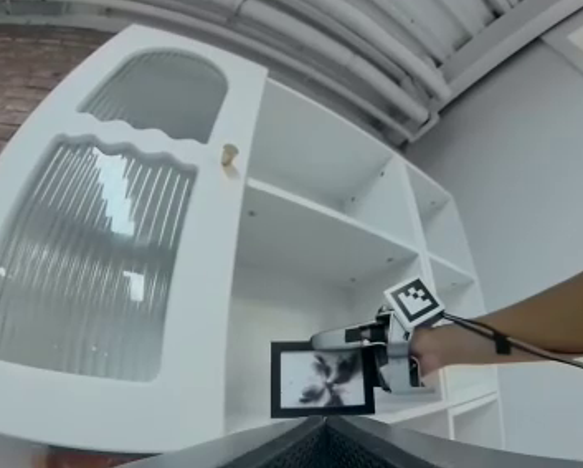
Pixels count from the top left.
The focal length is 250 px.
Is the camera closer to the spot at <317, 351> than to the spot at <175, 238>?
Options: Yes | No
No
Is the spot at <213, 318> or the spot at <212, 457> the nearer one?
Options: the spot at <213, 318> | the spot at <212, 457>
the spot at <212, 457>
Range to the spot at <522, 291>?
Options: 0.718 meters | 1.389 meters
0.718 meters
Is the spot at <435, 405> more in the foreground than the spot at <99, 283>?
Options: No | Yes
No
